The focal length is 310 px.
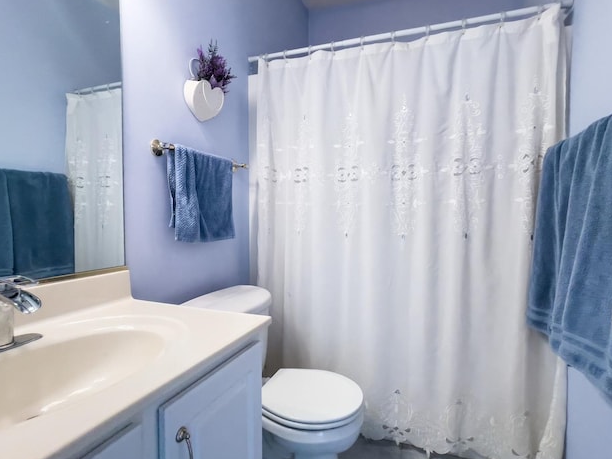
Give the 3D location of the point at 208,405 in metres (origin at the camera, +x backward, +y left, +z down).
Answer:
(-0.69, 0.21, 0.39)

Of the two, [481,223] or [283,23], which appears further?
[283,23]

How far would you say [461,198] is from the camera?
1358 millimetres

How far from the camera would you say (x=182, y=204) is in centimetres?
123

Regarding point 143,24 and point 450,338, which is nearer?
point 143,24

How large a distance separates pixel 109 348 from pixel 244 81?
144cm

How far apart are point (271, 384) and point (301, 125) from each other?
123 cm

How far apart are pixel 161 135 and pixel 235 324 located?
2.69ft

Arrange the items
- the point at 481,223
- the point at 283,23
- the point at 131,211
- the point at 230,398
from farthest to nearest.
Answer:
the point at 283,23 → the point at 481,223 → the point at 131,211 → the point at 230,398

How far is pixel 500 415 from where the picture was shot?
4.48 ft

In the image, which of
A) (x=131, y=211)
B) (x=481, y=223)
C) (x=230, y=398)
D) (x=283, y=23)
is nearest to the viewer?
(x=230, y=398)

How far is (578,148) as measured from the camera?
0.98m

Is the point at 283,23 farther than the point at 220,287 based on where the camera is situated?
Yes

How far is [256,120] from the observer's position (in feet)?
5.65

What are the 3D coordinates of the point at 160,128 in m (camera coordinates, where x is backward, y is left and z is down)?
(-1.22, 0.57, -0.39)

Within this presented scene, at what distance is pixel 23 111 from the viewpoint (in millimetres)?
831

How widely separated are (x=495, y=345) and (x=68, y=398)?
153 centimetres

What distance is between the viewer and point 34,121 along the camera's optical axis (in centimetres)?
85

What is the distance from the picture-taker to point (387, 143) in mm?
1468

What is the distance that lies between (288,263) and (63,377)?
105 cm

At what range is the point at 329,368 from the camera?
164 centimetres

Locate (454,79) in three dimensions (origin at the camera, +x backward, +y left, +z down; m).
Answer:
(-1.36, -0.66, -0.66)

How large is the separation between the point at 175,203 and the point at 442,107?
4.01ft
